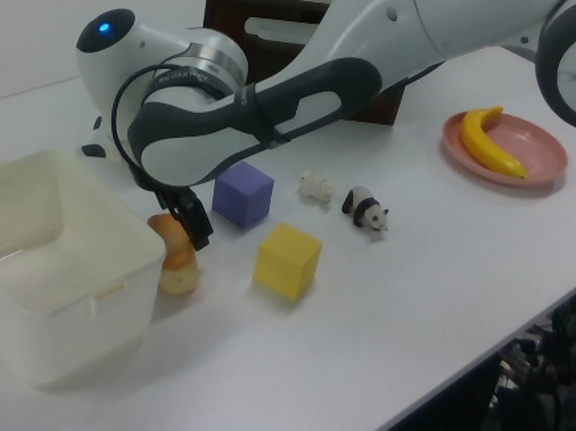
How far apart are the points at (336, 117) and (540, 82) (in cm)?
17.7
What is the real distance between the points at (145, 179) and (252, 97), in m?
0.28
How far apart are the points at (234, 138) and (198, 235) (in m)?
0.28
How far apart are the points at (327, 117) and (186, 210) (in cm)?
29.5
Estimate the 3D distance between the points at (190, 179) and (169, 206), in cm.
22.2
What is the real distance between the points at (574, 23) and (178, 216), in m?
0.55
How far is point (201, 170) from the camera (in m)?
0.78
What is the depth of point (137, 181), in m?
0.98
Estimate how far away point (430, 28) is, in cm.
67.1
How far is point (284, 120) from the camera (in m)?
0.73
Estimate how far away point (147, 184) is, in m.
0.97
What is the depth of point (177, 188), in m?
0.98
